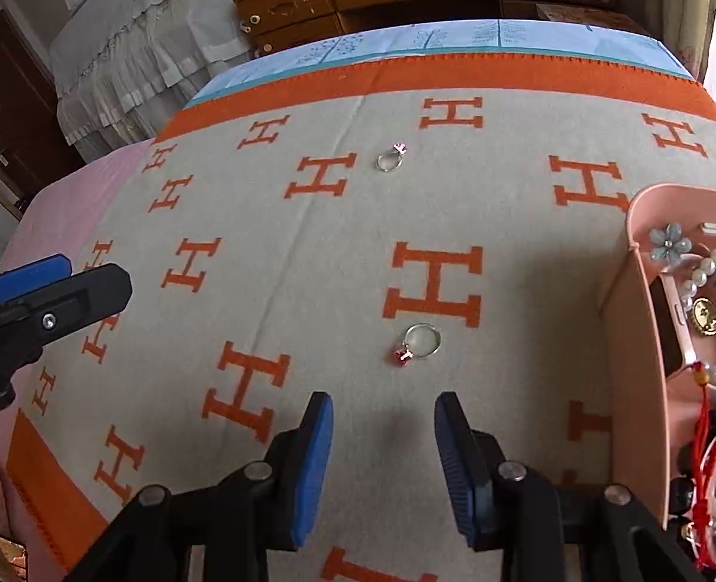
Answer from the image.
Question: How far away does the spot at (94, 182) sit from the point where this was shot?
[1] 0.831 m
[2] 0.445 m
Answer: 1

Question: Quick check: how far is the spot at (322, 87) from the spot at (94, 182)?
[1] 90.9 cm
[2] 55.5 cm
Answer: 1

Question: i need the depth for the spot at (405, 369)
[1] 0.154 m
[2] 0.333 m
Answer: 1

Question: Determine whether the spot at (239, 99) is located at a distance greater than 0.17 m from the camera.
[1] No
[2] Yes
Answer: 2

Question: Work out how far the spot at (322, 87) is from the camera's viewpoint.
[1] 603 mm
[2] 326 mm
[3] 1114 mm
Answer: 2

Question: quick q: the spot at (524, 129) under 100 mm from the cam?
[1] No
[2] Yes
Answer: 1

